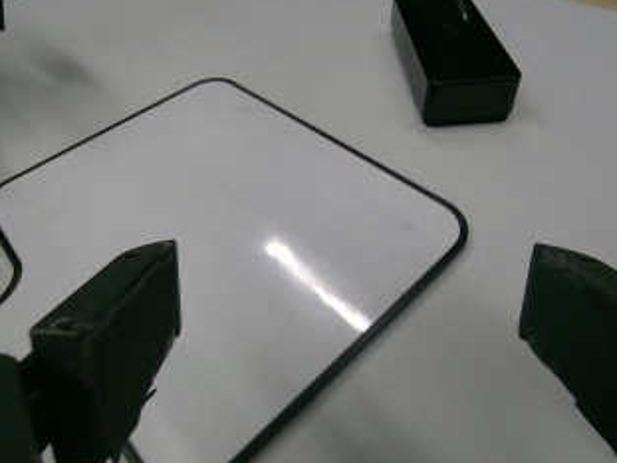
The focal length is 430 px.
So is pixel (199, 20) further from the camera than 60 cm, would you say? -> no
